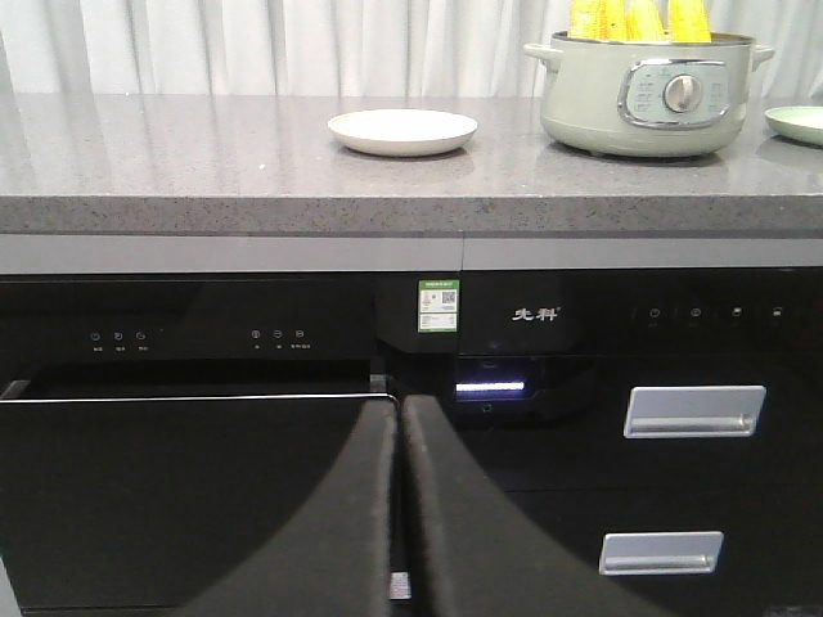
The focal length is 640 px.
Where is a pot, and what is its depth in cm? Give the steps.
Pixel: (635, 97)
Opposite edges: (648, 156), (649, 43)
Size in pixels = sqrt((649 - 648)**2 + (156 - 43)**2) = 113 px
Physical size ~ 12.9 cm
Depth = focal length * physical size / size in pixels = 640 * 12.9 / 113 = 73.1 cm
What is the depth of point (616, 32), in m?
0.824
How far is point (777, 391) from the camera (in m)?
0.765
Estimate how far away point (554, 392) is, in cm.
74.0
